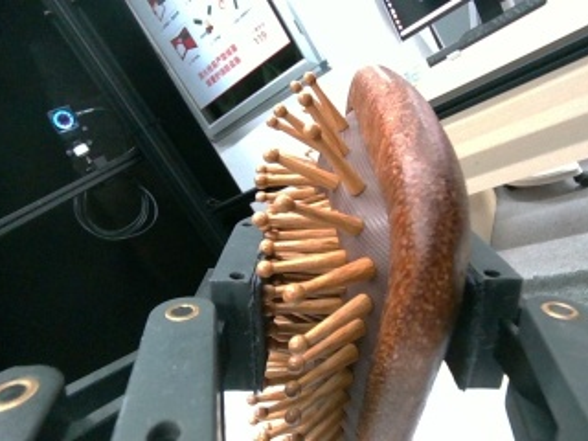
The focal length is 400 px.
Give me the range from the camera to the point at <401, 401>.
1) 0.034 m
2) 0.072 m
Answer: 2
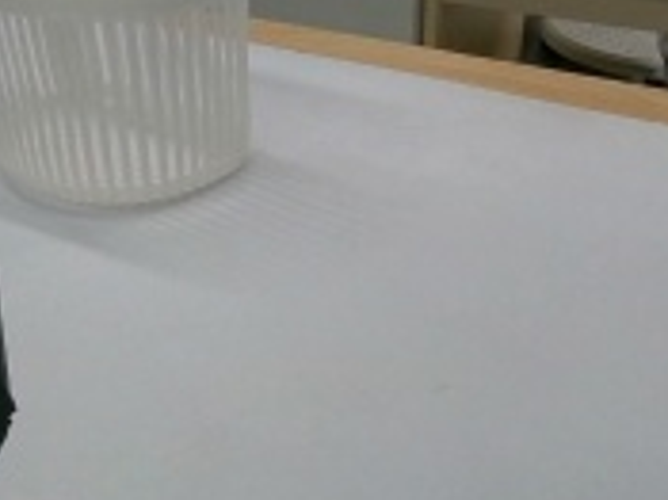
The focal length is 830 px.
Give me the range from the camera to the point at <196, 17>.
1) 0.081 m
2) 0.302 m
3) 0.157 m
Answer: 2
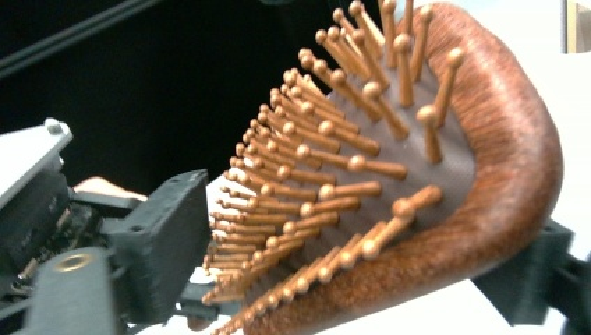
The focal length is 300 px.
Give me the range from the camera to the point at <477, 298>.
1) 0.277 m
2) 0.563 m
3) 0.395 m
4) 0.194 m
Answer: 4
